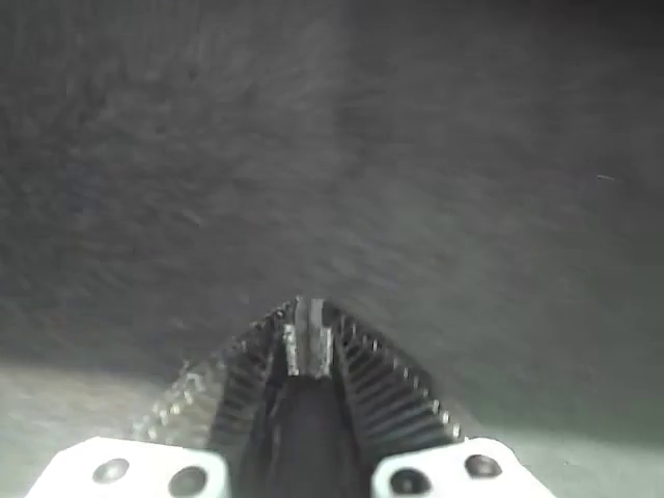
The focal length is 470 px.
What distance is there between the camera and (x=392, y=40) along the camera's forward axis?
172 millimetres

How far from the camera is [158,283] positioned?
0.154 m

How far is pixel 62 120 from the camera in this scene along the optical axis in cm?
15.3

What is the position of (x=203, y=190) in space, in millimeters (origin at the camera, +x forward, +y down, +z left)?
(158, -20, 48)

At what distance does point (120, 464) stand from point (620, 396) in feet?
0.569

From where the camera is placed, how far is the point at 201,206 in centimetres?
15.8

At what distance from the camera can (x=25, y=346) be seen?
5.78 inches

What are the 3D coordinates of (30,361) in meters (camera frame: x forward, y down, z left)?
(0.147, 0.035, 0.098)

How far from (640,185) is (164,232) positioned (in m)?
0.178

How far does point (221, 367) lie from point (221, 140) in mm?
86

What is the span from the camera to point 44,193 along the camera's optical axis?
0.151 m

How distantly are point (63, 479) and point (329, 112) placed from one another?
5.22 inches

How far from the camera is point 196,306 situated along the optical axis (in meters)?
0.155

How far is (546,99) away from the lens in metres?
0.180

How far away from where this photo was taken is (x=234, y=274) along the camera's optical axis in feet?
0.517

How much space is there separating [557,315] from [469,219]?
0.160 ft

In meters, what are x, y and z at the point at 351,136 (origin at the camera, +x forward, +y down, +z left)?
(0.167, -0.040, -0.002)
